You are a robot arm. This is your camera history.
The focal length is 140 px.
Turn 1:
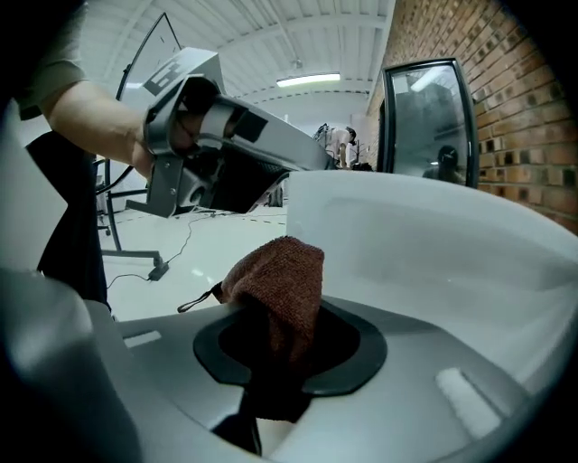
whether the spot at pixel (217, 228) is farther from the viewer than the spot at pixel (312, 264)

Yes.

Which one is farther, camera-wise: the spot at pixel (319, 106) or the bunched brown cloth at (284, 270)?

The spot at pixel (319, 106).

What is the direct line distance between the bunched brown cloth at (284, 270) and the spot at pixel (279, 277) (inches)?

About 0.2 inches.

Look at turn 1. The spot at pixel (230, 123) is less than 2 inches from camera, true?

No.

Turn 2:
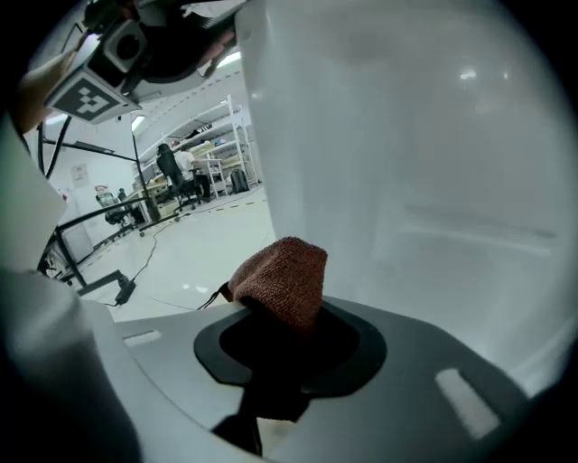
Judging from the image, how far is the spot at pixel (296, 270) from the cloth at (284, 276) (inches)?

About 0.3 inches.

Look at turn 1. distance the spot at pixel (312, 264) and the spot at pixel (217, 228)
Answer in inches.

About 54.5 inches.

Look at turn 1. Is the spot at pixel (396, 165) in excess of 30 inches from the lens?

No.

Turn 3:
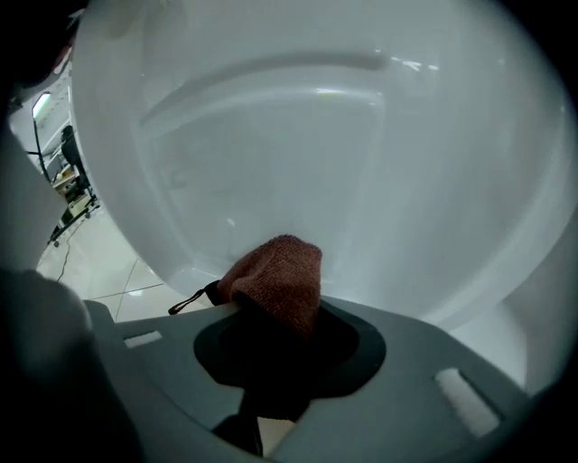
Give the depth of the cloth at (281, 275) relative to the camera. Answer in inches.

About 3.2 inches.

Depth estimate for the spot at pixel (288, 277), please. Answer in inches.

About 3.2 inches.

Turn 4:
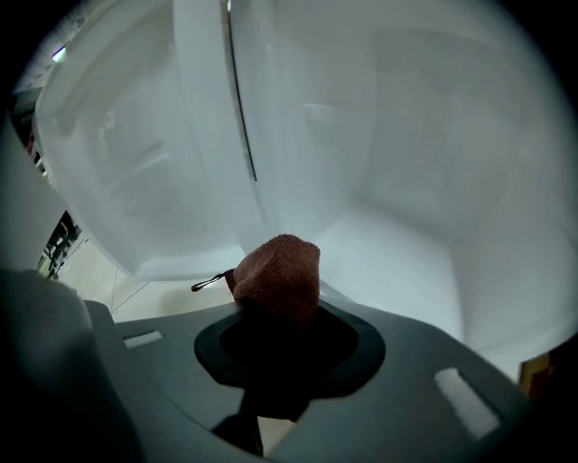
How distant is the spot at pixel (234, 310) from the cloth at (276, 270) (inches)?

About 1.4 inches.

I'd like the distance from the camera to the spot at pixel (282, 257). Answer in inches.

About 3.3 inches.

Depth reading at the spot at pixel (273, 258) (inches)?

About 3.3 inches.

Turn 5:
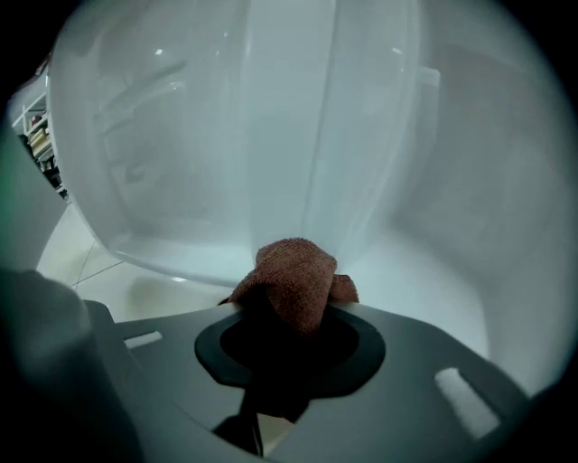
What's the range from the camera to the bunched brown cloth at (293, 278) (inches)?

About 3.3 inches.

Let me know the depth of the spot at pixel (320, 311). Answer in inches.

About 3.1 inches.

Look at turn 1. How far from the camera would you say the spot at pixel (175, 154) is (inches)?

About 2.9 inches.

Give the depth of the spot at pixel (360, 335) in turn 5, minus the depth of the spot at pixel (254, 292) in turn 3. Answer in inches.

-1.1 inches.

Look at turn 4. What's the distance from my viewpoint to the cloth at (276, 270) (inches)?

About 3.2 inches.

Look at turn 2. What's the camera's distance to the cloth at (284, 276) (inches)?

About 3.1 inches.

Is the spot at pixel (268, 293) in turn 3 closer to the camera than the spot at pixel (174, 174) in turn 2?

Yes.

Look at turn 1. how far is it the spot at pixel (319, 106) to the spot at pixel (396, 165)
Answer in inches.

About 145.4 inches.

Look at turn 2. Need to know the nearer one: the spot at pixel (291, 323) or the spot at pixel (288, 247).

The spot at pixel (291, 323).

